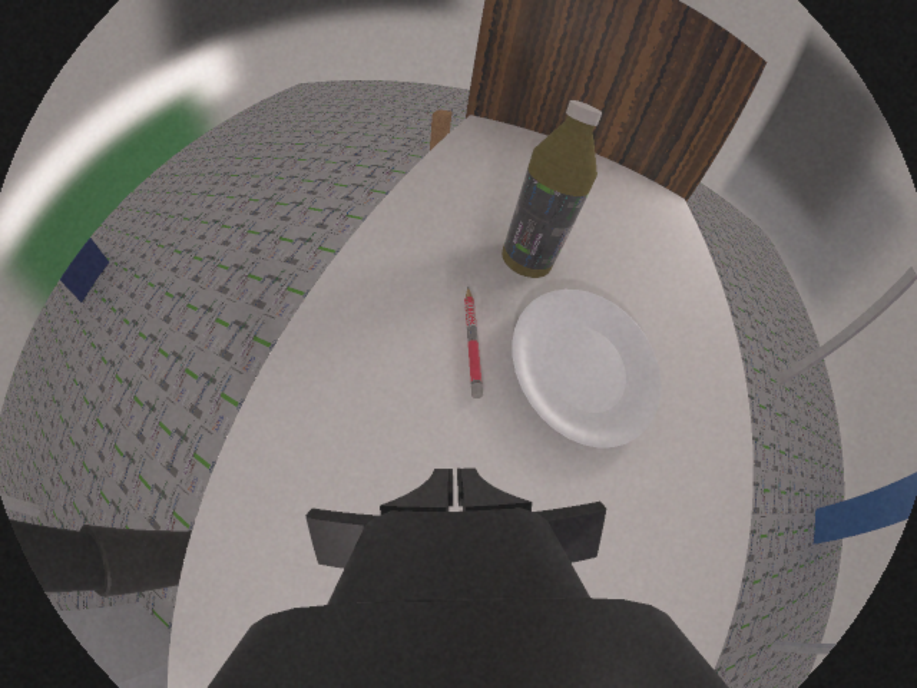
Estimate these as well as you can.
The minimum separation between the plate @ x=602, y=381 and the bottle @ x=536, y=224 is 36 millimetres.
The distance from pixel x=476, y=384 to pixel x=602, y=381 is 136 millimetres.
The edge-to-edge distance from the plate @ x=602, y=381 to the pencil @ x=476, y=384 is 31 millimetres.
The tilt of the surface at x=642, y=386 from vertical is 64°.
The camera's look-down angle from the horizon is 60°.
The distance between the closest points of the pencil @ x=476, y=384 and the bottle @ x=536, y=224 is 65 millimetres.
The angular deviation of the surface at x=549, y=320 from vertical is 65°.
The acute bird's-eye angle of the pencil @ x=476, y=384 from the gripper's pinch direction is 89°.
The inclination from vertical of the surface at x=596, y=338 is 88°.
